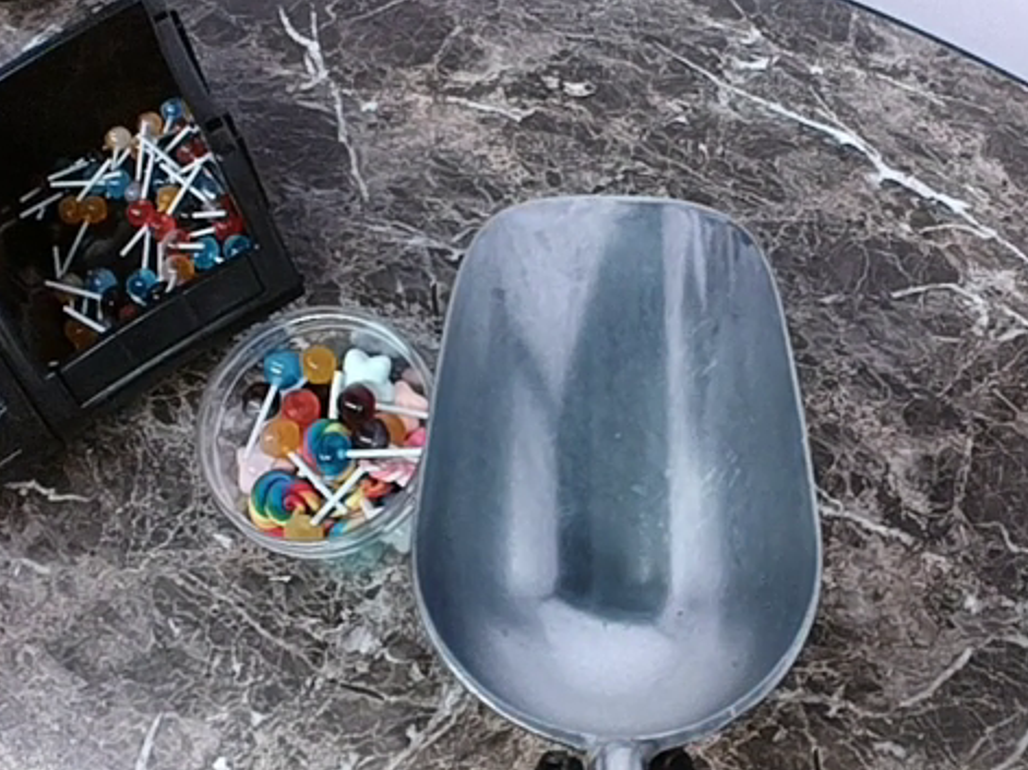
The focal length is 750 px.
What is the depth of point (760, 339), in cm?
12.4
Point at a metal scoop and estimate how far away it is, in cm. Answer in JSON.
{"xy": [618, 542], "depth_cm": 11.8}
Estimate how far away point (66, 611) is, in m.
0.244
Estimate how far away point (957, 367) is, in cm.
33.4
